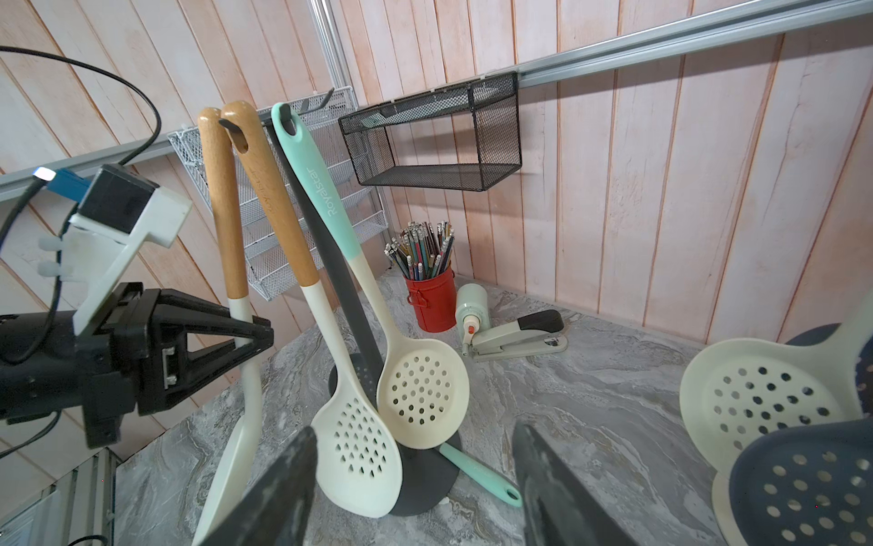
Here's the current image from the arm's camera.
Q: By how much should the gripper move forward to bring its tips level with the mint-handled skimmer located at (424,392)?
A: 7.0 inches
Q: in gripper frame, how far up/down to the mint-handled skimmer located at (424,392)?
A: down by 6.7 inches
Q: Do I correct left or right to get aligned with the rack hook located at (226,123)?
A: left
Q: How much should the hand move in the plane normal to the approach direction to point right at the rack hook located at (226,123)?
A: left by 4.8 inches and up by 3.1 inches
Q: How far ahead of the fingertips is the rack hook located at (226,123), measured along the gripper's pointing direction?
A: 5.8 inches
